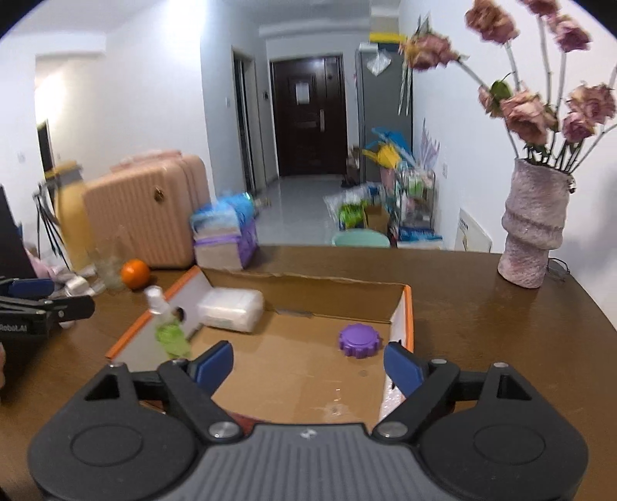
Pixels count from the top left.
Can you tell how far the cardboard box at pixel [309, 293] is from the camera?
Approximately 42.8 centimeters
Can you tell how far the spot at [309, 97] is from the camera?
Approximately 397.8 centimeters
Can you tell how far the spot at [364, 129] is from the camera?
Approximately 263.8 centimeters
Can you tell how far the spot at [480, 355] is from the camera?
Approximately 33.8 centimeters
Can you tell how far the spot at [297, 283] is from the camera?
Approximately 42.6 centimeters
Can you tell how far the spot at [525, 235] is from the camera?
Approximately 40.8 centimeters
